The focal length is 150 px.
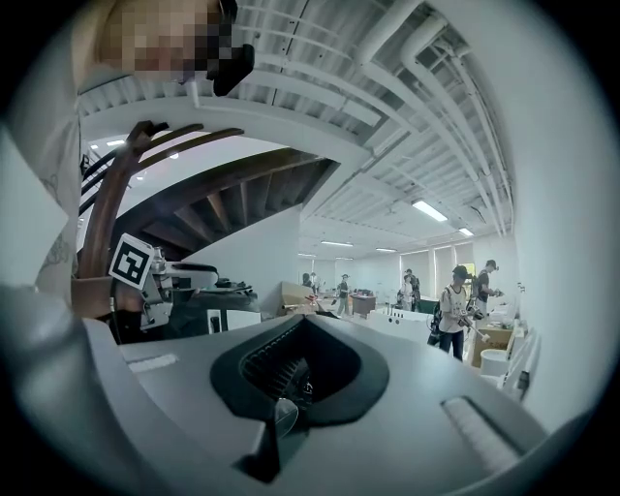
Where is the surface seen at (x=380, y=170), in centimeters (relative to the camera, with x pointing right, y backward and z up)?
(93.3, -166.5, 95.9)

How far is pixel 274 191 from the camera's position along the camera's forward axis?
1.69 m

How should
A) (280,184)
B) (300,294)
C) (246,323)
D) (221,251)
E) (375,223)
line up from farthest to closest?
(375,223), (300,294), (221,251), (280,184), (246,323)

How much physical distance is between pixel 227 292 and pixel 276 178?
1.17 m

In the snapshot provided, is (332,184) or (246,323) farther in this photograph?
(332,184)

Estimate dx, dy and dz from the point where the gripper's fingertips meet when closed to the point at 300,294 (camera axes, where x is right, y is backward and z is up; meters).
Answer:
(-0.104, -2.069, -0.727)

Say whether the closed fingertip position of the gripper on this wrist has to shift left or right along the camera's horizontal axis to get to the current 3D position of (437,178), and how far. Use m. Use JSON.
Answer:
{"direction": "right", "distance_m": 1.836}

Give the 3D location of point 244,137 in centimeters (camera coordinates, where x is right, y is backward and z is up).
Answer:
(-53.1, -101.2, 89.9)

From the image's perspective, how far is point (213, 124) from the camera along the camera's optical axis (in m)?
0.83

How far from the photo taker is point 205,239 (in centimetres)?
178.9

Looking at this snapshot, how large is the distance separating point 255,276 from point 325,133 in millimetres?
1966

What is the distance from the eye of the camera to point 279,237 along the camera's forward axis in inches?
90.40

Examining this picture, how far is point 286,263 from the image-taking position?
2.29 metres

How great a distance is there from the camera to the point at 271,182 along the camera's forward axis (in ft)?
4.97

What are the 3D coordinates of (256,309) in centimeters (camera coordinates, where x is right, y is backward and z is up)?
(-36.2, -94.5, -45.8)

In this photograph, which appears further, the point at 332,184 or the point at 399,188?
the point at 399,188

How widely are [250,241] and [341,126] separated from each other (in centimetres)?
185.9

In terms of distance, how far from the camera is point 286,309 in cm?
149.6

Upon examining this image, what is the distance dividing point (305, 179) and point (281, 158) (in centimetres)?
60.7

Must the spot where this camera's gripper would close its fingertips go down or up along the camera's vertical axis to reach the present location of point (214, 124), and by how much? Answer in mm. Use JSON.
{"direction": "up", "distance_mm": 992}

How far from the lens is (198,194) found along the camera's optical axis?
32.51 inches

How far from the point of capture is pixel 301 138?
1049mm

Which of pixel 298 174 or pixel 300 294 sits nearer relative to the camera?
pixel 298 174

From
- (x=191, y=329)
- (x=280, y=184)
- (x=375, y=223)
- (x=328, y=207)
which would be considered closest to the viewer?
(x=191, y=329)

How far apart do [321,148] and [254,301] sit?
1.37 metres

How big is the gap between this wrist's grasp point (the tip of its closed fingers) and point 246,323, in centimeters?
94.9

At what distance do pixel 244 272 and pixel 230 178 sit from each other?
1453 mm
